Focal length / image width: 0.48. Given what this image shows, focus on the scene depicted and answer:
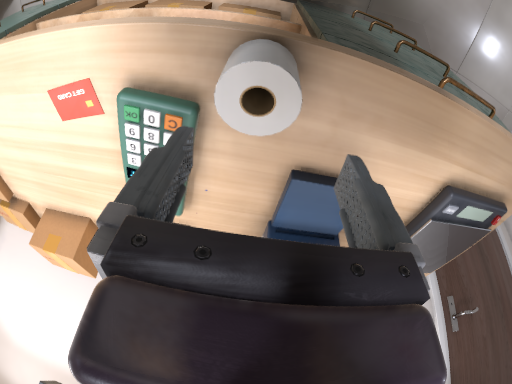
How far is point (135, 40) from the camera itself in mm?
194

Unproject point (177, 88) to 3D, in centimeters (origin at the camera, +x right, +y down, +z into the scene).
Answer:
(-8.4, -11.1, 24.0)

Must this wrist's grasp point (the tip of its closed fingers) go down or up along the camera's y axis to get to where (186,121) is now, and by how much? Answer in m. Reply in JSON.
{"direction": "up", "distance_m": 0.052}

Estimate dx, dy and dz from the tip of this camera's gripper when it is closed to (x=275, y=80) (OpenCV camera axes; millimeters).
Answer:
(6, -61, 17)

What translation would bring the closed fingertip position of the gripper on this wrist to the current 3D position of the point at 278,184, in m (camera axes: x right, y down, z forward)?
(0.024, 0.010, 0.198)

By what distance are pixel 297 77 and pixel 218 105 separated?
6.7cm

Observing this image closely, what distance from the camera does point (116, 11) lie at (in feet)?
1.51

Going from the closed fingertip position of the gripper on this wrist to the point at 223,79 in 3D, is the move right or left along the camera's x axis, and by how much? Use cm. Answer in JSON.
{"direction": "left", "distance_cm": 3.2}

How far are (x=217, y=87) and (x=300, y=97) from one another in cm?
6.4

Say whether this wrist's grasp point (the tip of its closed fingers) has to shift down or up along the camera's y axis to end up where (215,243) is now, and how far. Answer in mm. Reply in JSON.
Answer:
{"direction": "down", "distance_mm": 34}

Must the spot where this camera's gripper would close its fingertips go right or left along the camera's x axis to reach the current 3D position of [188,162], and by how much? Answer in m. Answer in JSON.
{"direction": "left", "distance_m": 0.048}

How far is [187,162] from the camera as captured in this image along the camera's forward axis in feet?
0.46

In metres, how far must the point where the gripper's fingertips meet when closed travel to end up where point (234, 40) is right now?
0.13

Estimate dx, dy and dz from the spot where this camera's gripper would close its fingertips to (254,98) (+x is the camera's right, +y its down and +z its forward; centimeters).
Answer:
(-0.9, -6.3, 5.9)

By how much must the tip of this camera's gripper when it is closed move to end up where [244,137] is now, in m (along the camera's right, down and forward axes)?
(-0.022, -0.044, 0.137)

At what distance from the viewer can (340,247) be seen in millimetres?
70

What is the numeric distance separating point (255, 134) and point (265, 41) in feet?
0.28

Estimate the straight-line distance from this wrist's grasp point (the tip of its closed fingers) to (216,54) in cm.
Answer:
13.3

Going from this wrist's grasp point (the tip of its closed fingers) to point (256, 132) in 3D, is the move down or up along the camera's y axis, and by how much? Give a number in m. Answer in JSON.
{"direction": "up", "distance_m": 0.031}

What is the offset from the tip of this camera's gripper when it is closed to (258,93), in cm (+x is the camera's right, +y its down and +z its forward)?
(-0.6, -7.1, 6.7)
